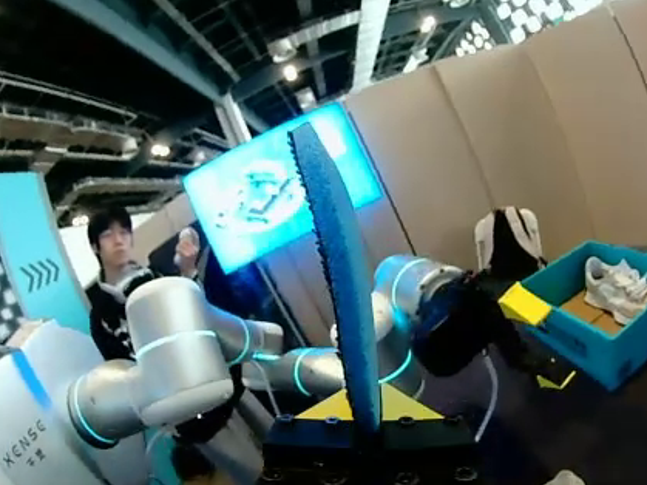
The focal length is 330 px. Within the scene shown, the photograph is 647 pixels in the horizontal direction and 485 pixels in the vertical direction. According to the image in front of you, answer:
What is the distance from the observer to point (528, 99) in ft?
5.971

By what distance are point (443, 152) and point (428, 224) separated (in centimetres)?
50.0

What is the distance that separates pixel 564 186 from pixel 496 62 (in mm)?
1039

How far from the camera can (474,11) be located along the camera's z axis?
409.7 centimetres

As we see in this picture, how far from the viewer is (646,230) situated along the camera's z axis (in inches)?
56.82

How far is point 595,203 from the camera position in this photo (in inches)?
71.65

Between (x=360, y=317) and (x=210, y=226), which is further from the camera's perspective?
(x=210, y=226)

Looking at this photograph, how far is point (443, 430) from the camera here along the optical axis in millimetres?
76

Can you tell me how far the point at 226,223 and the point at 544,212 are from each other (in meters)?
2.154

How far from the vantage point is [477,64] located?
5.982ft

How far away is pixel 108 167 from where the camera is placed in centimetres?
489.3

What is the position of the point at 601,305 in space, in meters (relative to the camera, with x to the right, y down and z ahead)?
(0.700, 0.150, 0.591)

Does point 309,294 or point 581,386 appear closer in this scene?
point 581,386

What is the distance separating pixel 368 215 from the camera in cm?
208.3

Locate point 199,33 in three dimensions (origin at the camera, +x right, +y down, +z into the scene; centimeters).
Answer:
(-176.2, -280.8, 350.0)

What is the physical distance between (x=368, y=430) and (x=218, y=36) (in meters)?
5.110

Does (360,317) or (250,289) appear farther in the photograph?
(250,289)
